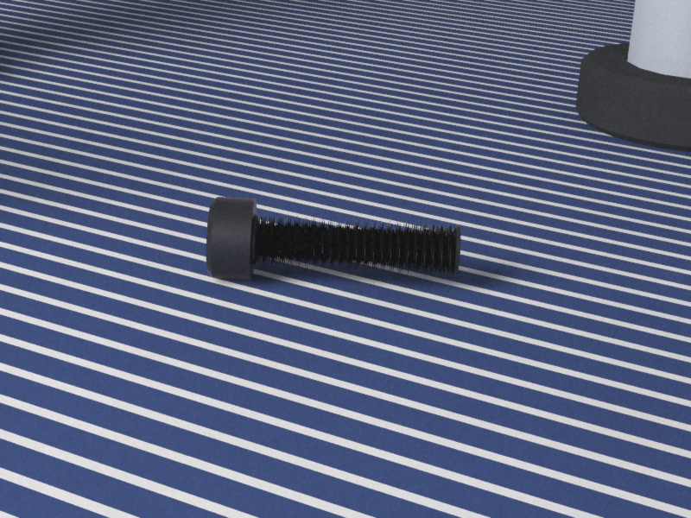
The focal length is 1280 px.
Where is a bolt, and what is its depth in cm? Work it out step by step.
Pixel: (257, 241)
Opposite edges: (206, 236), (460, 250)
Apparent size = √((460 - 206)² + (250 - 236)²) = 254 px
True size ≈ 9.5 cm
Depth = focal length · true size / apparent size = 1280 · 9.5 / 254 = 47.9 cm
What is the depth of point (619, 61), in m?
0.719
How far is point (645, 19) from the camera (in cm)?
69.7
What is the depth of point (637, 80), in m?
0.682
